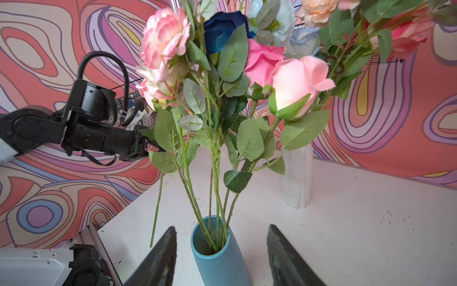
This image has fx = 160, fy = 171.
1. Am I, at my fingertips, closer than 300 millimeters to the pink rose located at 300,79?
Yes.
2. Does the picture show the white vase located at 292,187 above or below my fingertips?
In the picture, the white vase located at 292,187 is above the fingertips.
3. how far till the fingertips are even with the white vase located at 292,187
0.313 meters ahead.
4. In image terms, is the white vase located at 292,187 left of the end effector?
No.
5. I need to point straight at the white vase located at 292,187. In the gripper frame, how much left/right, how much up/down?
It's 0.213 meters to the right and 0.237 meters down.
